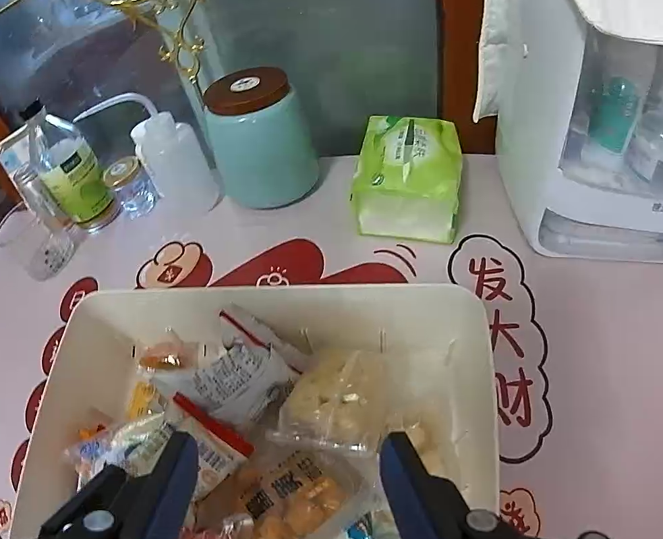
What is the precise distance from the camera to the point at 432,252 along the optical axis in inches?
15.65

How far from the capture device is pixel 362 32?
0.42m

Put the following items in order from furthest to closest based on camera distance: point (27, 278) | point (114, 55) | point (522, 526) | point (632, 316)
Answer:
point (27, 278) > point (114, 55) > point (632, 316) > point (522, 526)

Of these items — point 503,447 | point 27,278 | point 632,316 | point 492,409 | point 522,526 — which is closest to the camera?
point 492,409

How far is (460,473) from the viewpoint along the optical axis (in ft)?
0.83

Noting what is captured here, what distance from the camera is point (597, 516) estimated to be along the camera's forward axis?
0.23m

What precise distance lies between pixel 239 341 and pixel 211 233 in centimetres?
20.7

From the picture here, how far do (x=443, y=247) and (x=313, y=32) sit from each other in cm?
28.1

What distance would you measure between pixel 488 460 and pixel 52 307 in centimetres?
48.3

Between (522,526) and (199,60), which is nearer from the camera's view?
(522,526)

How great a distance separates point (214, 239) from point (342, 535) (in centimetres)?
33.1

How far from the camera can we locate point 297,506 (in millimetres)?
215

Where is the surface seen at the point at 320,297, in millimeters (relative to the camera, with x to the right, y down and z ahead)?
(-7, 19, 283)

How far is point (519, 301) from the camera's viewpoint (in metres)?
0.35

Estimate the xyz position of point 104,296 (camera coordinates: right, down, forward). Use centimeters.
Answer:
(-18.4, 1.7, 29.9)

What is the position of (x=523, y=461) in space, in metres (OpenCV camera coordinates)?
(0.151, 0.140, 0.267)

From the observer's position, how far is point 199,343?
340 millimetres

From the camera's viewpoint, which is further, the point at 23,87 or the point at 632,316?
the point at 23,87

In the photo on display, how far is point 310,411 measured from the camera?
24.7 cm

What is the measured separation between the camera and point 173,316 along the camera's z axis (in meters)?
0.31

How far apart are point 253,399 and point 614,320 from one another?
33.8cm

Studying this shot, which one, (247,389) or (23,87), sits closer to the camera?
(247,389)

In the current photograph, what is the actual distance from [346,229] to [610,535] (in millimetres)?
380
